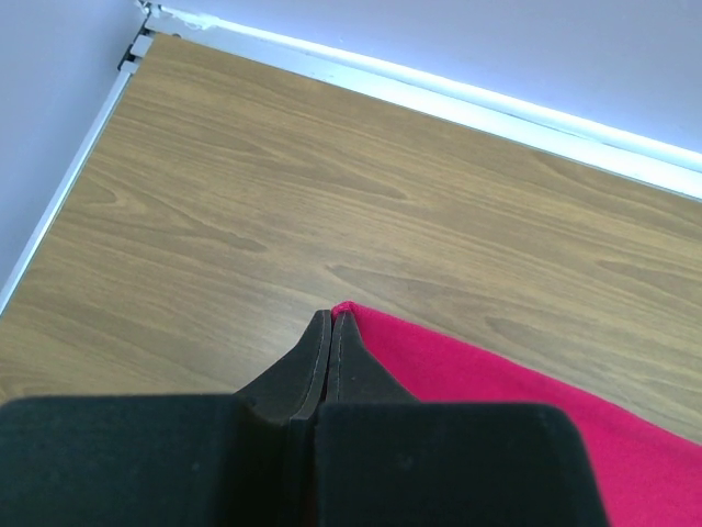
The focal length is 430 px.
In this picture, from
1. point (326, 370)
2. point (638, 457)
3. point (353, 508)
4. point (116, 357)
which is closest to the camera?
point (353, 508)

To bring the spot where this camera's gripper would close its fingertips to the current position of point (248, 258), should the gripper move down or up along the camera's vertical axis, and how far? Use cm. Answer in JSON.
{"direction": "up", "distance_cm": 2.7}

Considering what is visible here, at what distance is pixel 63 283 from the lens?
33.9cm

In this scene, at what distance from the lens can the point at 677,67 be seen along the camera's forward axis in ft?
0.873

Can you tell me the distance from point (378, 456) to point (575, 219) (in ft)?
1.105

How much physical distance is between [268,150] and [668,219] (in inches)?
12.27

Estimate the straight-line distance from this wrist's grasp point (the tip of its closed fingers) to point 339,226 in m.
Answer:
0.190

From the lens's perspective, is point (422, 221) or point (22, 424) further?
point (422, 221)

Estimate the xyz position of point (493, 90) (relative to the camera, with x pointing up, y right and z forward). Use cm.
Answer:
(14.4, 11.3, 34.7)

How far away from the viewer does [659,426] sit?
0.938 feet

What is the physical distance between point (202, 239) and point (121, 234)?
0.069m

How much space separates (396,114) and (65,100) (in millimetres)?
292

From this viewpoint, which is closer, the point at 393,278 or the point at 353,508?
the point at 353,508

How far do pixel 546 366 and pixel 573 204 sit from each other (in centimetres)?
12.3

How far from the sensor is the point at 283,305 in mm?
322

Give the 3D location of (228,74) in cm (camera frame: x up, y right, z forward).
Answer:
(16.8, -10.8, 37.0)

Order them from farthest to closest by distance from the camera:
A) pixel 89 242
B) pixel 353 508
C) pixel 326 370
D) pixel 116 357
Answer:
pixel 89 242
pixel 116 357
pixel 326 370
pixel 353 508

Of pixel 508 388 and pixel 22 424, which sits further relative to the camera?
pixel 508 388

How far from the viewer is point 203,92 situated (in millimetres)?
367

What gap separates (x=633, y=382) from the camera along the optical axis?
0.293 metres

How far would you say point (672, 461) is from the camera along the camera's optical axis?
0.922ft

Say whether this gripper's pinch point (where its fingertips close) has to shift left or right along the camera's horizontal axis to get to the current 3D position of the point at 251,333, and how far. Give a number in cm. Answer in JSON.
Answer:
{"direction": "left", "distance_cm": 7.0}

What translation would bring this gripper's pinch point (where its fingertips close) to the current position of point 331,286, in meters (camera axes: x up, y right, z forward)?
(0.006, -0.010, 0.174)

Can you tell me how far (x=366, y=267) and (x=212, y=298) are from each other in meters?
0.120

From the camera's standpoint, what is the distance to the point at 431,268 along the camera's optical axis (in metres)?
0.320

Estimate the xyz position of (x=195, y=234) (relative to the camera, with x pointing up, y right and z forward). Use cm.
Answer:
(2.7, -12.5, 34.0)

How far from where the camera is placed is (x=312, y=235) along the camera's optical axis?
1.091ft
